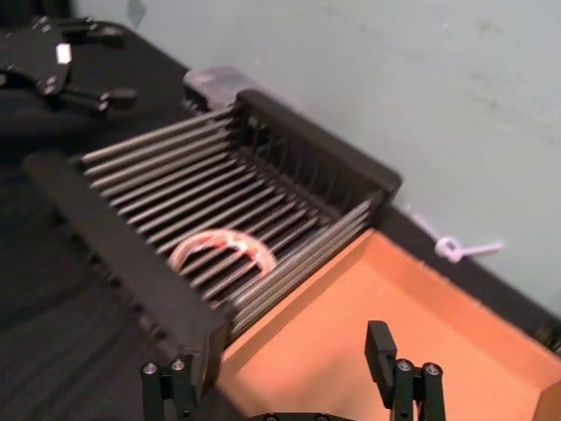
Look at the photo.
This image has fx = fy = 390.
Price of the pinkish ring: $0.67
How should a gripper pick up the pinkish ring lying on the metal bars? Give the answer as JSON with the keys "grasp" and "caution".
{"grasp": "pinch one side of the ring's band", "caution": "avoid catching the fingers on the bars"}
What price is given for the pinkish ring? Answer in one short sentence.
The pinkish ring costs $0.67.
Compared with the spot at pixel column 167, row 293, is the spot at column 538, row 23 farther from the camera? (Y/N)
Y.
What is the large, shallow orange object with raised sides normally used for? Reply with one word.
Storage
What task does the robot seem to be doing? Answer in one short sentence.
It seems to be picking up or placing a ring-shaped object on a barred rack.
